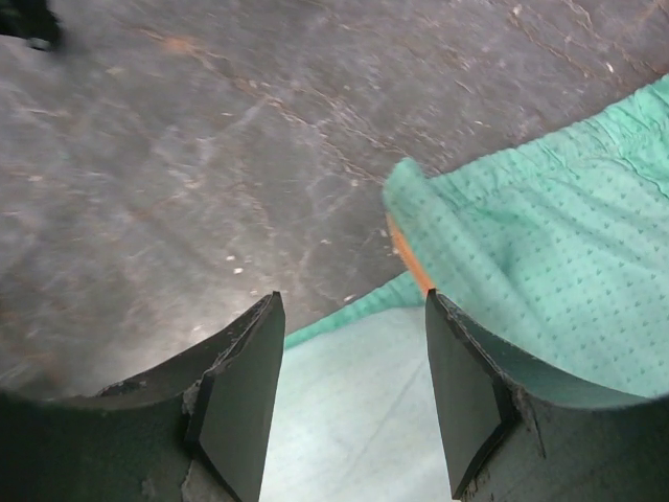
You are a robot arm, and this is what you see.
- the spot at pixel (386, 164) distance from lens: 9.1 inches
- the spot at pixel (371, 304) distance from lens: 8.3 inches
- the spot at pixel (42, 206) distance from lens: 9.5 inches
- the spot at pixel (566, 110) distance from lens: 9.0 inches
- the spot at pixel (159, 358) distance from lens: 8.6 inches
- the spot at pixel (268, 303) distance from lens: 5.4 inches
